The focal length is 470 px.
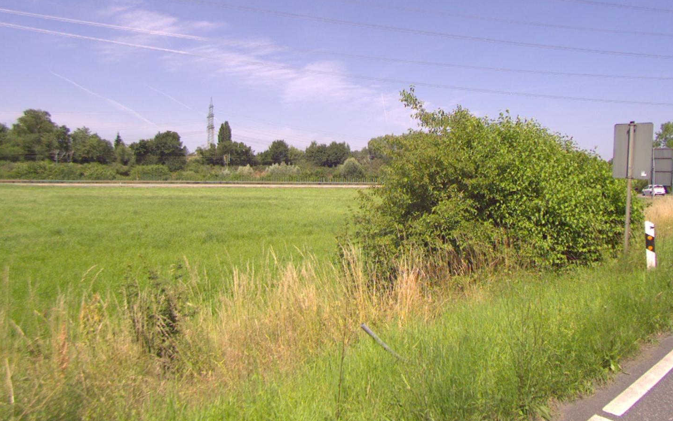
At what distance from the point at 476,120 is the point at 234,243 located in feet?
38.8

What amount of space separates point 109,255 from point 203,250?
10.6ft

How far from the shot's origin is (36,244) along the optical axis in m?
17.1

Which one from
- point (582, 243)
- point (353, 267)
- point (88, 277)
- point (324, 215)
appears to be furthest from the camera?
point (324, 215)

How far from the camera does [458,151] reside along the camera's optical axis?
9.00 meters

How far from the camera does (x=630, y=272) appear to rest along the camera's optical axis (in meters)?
7.49

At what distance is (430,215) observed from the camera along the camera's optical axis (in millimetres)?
8712

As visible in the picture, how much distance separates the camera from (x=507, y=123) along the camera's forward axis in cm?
1070

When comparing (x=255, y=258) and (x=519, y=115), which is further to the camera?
(x=255, y=258)

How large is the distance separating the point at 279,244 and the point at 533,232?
42.0 feet

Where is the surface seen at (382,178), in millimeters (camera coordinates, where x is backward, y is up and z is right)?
(-9182, 622, 904)

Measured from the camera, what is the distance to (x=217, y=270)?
45.4 feet

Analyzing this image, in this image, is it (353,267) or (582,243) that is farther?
(353,267)

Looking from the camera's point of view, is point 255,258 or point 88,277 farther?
point 255,258

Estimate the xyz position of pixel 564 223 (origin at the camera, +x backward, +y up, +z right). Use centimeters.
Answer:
(-1011, -27, 490)

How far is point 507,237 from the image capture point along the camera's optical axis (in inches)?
345

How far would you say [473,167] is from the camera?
880 cm

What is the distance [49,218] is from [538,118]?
81.3ft

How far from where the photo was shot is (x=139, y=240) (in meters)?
19.3

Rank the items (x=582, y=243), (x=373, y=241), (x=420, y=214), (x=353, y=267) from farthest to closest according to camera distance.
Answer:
(x=353, y=267) → (x=582, y=243) → (x=420, y=214) → (x=373, y=241)

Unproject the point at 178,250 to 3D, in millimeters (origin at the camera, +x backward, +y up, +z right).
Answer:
(-17927, -1468, -6062)

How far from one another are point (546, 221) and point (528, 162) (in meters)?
1.21

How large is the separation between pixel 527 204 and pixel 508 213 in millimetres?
685
